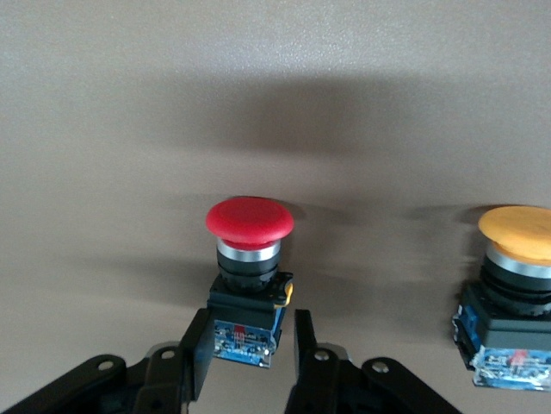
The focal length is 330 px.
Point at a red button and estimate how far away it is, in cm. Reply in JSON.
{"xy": [250, 223], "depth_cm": 14.3}
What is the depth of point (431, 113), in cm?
14.3
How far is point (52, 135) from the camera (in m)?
0.168
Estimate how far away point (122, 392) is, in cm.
10.5
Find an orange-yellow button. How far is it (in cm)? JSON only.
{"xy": [519, 228], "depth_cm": 13.4}
